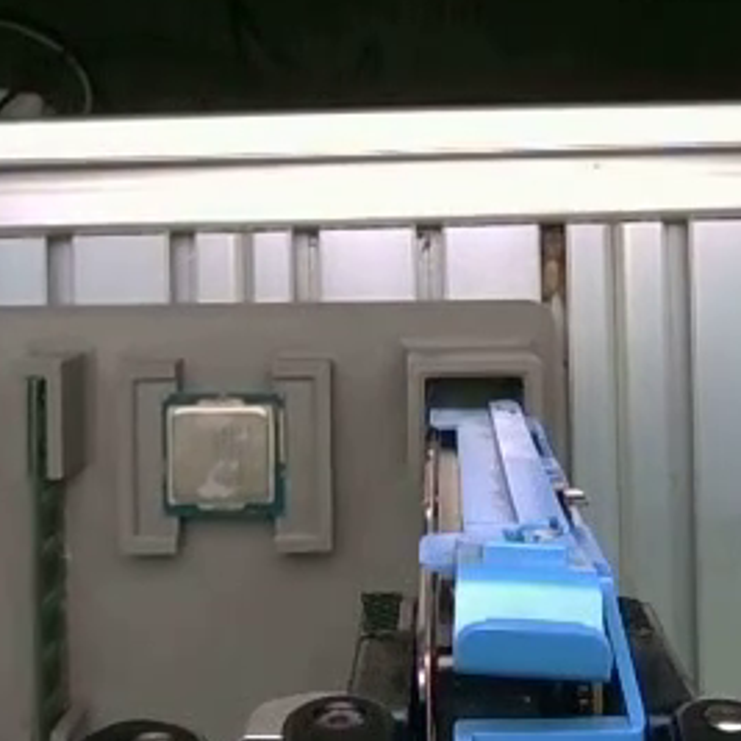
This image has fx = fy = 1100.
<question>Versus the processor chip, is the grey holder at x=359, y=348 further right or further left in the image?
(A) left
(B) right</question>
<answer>(B)</answer>
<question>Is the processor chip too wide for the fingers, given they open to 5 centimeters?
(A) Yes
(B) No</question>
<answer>(B)</answer>
